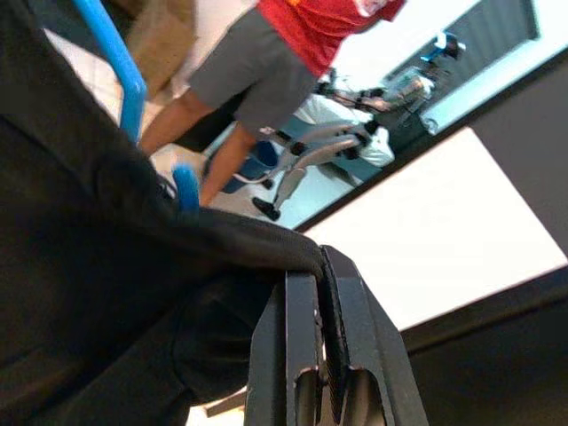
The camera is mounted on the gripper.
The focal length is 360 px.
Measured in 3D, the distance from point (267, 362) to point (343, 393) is 1.5 centimeters.
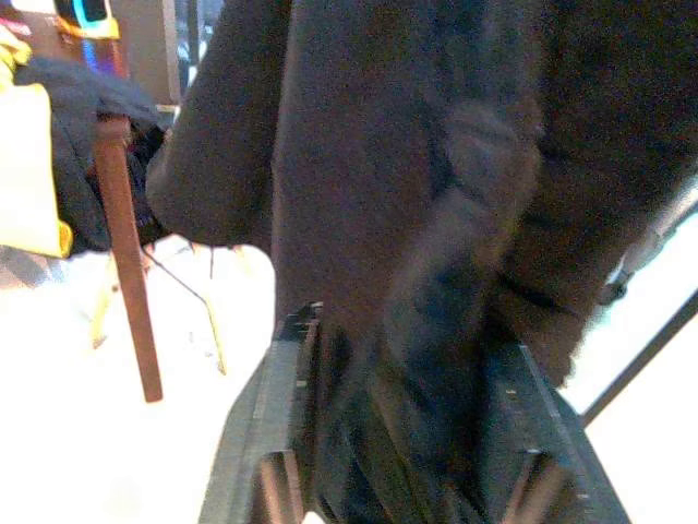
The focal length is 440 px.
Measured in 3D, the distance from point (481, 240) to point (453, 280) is 0.8 centimeters.
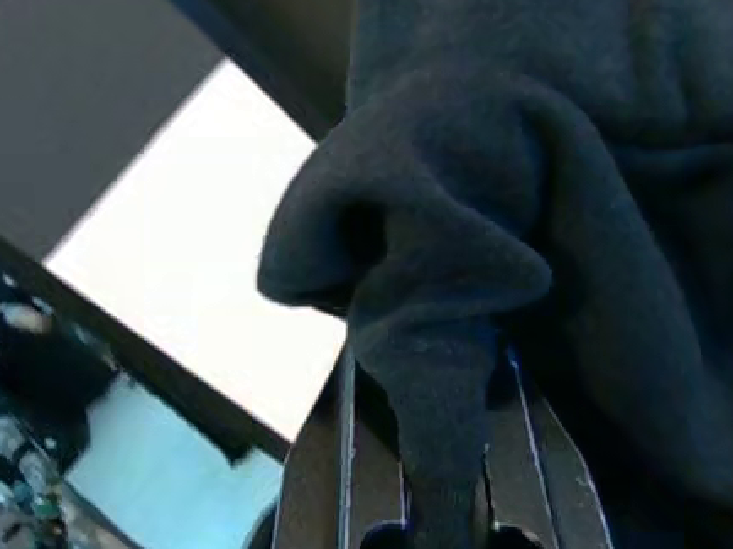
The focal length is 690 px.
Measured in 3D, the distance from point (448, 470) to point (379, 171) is 3.1 centimeters.
